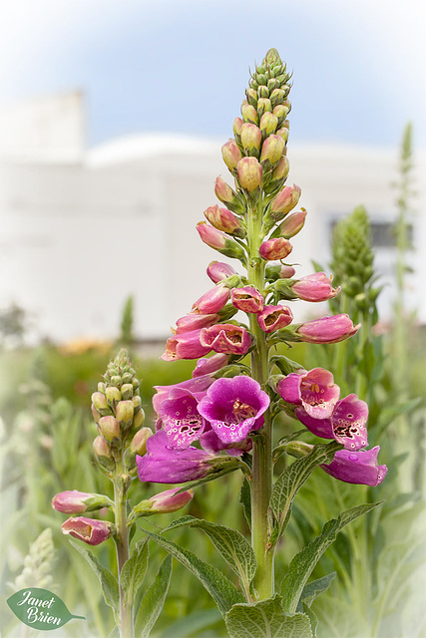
(1) Report the point-to-point distance between the green leaf seen at 314,555 and the magenta tubular flower seen at 174,463.
Solution: 0.101 metres
(2) Camera-to-pink foxglove flower seen at 340,423 range?
Solution: 0.576 metres
(3) What's the camera's distance to the thick green stem seen at 265,434?
Solution: 0.587 metres
(4) Estimate depth: pixel 119,423.
Solution: 0.629 metres
